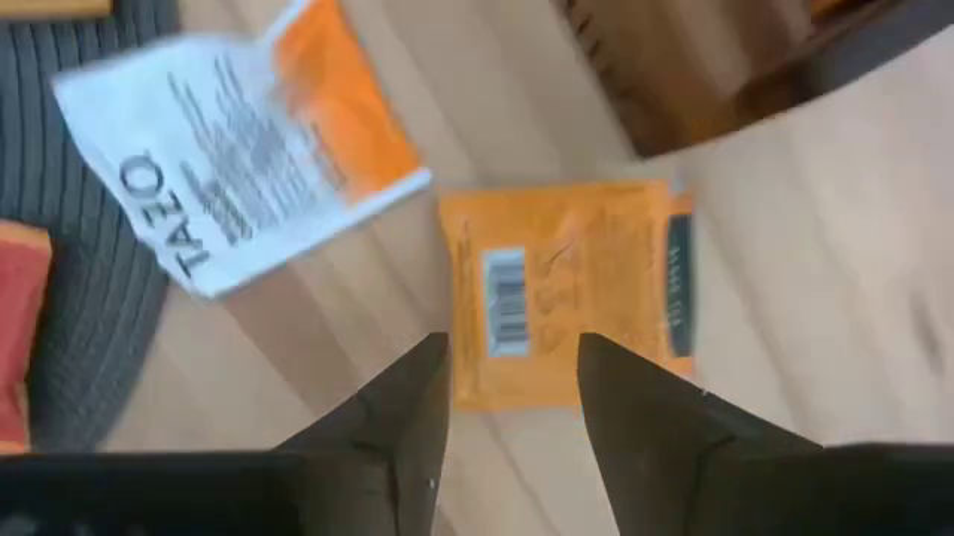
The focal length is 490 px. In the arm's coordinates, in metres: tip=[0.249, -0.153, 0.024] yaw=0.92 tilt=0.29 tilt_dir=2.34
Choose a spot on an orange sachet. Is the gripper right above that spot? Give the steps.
Orange sachet: at (574, 291)
Going straight down, the gripper lands at: (503, 325)
Offset right in the image ≈ 0.022 m
Offset up in the image ≈ 0.011 m
Image right, in the arm's axes = (cos(yaw), sin(yaw)) = (cos(0.92), sin(0.92)) = (0.606, 0.796)
Image up, in the arm's axes = (-sin(yaw), cos(yaw)) = (-0.796, 0.606)
Move = offset right × image right + offset up × image up = 0.022 × (0.606, 0.796) + 0.011 × (-0.796, 0.606) = (0.005, 0.024) m
Target = tip + move = (0.249, -0.153) + (0.005, 0.024) = (0.254, -0.129) m
Length of the move = √(0.005² + 0.024²) = 0.025 m
Lined up (within 0.02 m)? 0.025 ≥ 0.02, so no
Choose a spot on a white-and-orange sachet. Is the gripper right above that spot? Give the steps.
White-and-orange sachet: at (231, 142)
Going straight down, the gripper lands at: (503, 325)
Offset right in the image ≈ -0.074 m
Offset up in the image ≈ 0.051 m
Image right, in the arm's axes = (cos(yaw), sin(yaw)) = (cos(0.92), sin(0.92)) = (0.606, 0.796)
Image up, in the arm's axes = (-sin(yaw), cos(yaw)) = (-0.796, 0.606)
Move = offset right × image right + offset up × image up = -0.074 × (0.606, 0.796) + 0.051 × (-0.796, 0.606) = (-0.085, -0.028) m
Target = tip + move = (0.249, -0.153) + (-0.085, -0.028) = (0.164, -0.181) m
Length of the move = √((-0.085)² + (-0.028)²) = 0.089 m
Lined up (within 0.02 m)? 0.089 ≥ 0.02, so no
